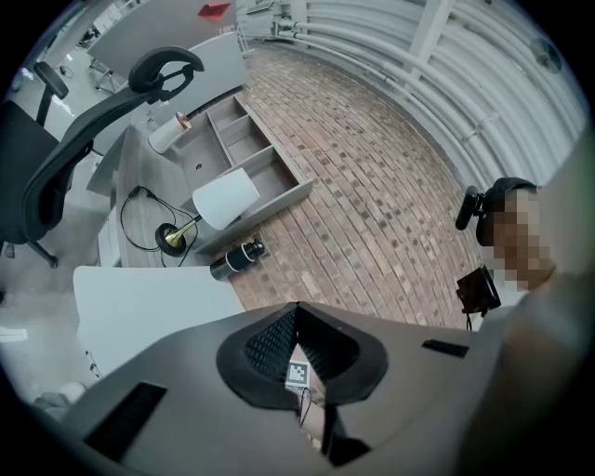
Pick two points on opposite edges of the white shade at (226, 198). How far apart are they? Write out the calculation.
Physical span ~ 13.5 cm
Edge pixels: (213, 179), (238, 216)
Span in the image = sqrt((238 - 213)**2 + (216 - 179)**2) = 45 px
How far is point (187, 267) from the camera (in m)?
0.43
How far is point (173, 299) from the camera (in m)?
0.30
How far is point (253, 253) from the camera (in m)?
0.55
